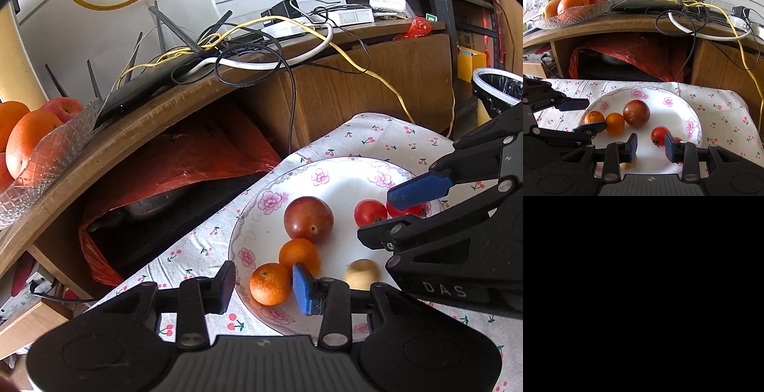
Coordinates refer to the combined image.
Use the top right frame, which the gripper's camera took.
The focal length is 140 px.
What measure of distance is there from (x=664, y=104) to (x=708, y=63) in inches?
5.12

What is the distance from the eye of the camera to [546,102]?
128mm

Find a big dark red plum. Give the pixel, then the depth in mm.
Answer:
[636,113], 195 mm

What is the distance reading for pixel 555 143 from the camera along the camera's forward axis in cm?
9.9

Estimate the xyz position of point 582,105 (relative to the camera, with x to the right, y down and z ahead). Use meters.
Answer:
(-0.085, 0.009, 0.178)

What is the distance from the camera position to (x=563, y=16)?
224 millimetres

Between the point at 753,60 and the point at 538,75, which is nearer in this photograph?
the point at 753,60

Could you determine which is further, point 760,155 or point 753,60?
point 753,60

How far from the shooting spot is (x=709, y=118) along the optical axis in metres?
0.223

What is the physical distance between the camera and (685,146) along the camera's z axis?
0.090 metres

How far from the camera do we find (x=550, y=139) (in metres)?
0.094

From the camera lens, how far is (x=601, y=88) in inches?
11.40

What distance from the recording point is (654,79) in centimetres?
35.8

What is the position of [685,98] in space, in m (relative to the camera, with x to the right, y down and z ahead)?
(0.081, 0.001, 0.258)

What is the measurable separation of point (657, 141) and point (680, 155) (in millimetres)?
86

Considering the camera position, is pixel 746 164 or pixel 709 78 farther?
pixel 709 78

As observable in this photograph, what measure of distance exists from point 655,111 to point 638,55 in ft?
0.559

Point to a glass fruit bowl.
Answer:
(577, 15)

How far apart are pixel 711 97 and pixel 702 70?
6.2cm
